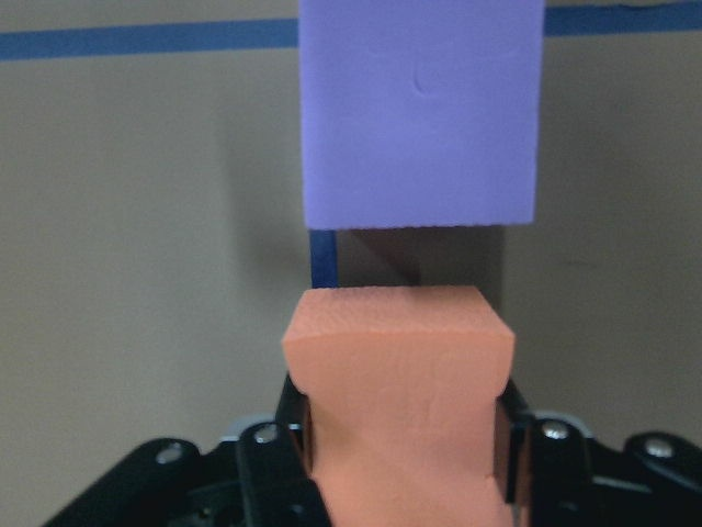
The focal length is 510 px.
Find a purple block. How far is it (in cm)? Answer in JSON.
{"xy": [420, 88], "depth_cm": 12.5}
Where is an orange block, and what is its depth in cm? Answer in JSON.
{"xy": [400, 368], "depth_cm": 13.0}
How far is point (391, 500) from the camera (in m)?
0.137
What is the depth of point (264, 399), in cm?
21.1
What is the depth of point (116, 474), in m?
0.097
